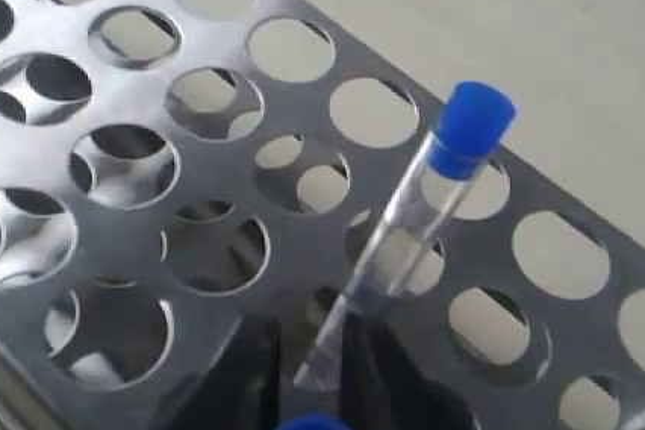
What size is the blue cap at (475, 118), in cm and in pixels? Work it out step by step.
True span ≈ 1.8 cm
Edges: (444, 174), (492, 88)
Span in pixels = sqrt((492 - 444)^2 + (174 - 88)^2) = 98 px
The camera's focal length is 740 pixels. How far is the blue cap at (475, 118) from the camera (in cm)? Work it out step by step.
Distance = focal length * true span / span in pixels = 740 * 1.8 / 98 = 13.6 cm
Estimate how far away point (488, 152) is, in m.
0.136
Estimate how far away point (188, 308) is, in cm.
13.6
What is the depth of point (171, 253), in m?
0.145
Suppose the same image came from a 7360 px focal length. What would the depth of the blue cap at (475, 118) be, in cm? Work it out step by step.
Distance = focal length * true span / span in pixels = 7360 * 1.8 / 98 = 135.2 cm
